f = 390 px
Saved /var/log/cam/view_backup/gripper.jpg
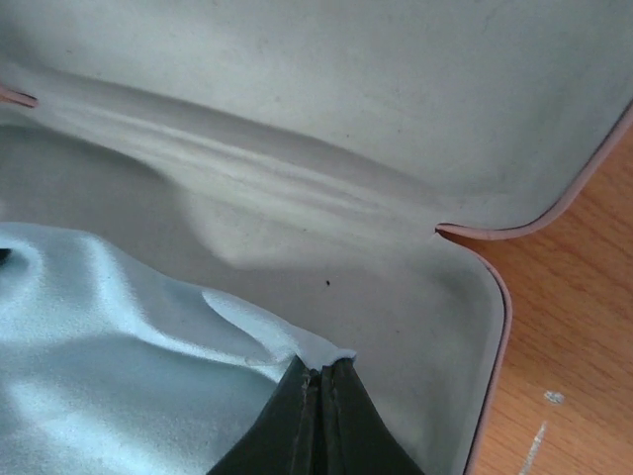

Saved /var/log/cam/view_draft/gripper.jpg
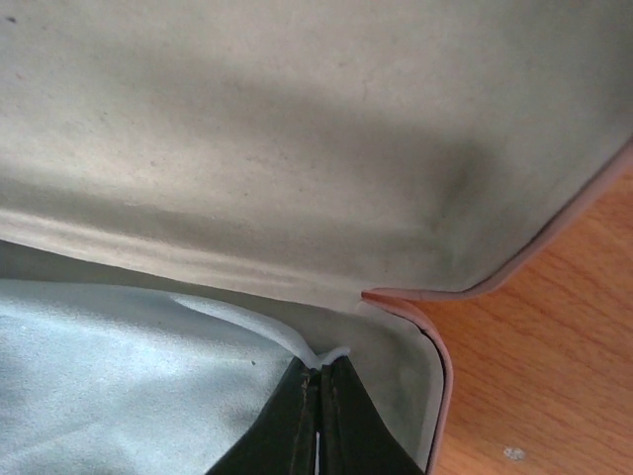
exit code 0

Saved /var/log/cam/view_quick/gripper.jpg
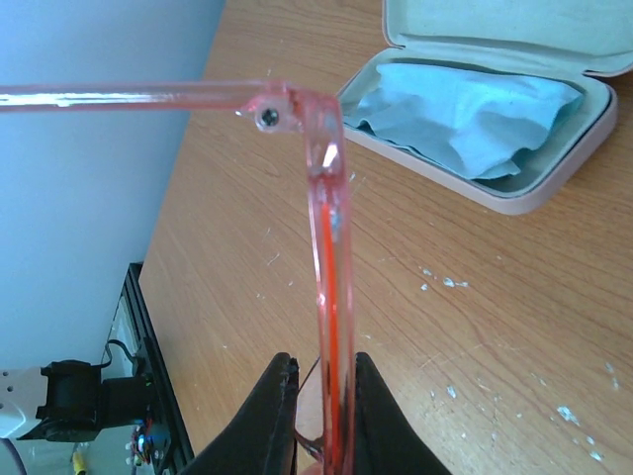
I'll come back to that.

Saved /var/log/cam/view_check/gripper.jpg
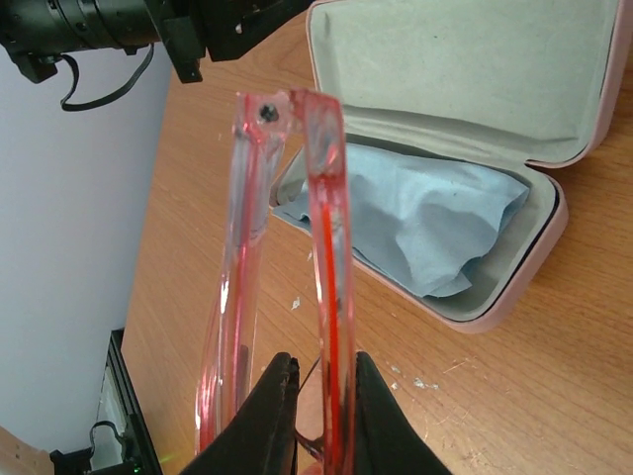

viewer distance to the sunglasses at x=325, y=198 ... 9 cm
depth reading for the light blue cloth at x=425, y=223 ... 17 cm
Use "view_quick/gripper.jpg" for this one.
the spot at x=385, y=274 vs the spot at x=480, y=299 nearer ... the spot at x=480, y=299
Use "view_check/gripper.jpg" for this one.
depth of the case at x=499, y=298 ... 14 cm
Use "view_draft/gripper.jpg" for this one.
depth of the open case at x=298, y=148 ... 8 cm
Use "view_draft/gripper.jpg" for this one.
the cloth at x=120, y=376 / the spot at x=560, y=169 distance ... 11 cm
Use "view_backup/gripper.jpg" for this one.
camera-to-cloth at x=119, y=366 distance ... 9 cm
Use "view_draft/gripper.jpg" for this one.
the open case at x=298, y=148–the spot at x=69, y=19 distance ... 6 cm
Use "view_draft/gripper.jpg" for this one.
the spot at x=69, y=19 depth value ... 8 cm
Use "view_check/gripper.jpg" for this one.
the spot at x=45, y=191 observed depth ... 59 cm
